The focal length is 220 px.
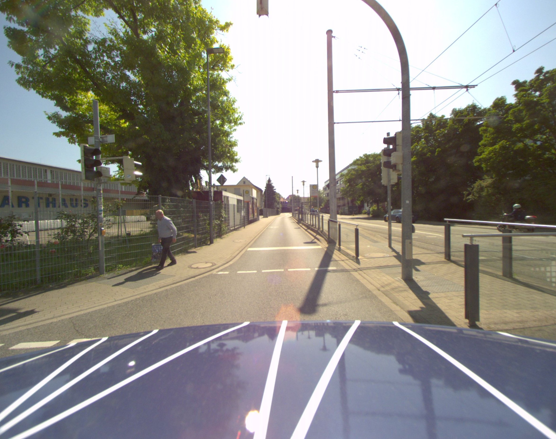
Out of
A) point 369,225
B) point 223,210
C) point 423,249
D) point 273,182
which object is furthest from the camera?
point 273,182

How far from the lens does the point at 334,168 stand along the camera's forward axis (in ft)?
33.9

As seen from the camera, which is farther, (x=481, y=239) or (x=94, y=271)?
(x=481, y=239)

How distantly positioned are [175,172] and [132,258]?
20.3ft

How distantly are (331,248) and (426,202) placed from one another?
2242 cm

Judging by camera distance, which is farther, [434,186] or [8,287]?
[434,186]

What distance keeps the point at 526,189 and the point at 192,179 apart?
21961 mm

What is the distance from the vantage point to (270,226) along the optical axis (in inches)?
891

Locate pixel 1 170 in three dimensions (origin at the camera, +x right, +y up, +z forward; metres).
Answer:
(-31.11, 5.51, 25.14)

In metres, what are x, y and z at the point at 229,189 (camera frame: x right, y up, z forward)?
(-10.65, 6.71, 47.81)

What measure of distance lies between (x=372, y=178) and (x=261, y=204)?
42.6 meters

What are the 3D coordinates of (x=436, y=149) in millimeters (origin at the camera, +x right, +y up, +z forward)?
(21012, 9332, 27631)

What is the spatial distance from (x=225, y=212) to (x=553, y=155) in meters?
23.9

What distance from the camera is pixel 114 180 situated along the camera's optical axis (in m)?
40.8

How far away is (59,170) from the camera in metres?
31.2

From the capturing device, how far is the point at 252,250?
953cm

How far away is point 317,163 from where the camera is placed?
13.4m

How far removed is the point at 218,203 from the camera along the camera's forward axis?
12647 mm

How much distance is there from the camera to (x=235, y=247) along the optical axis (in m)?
10.1

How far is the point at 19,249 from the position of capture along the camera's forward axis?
4.76 meters

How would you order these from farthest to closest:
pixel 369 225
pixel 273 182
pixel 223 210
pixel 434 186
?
1. pixel 273 182
2. pixel 434 186
3. pixel 369 225
4. pixel 223 210

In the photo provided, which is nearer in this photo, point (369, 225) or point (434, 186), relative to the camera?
point (369, 225)

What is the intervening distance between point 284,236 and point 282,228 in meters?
7.48
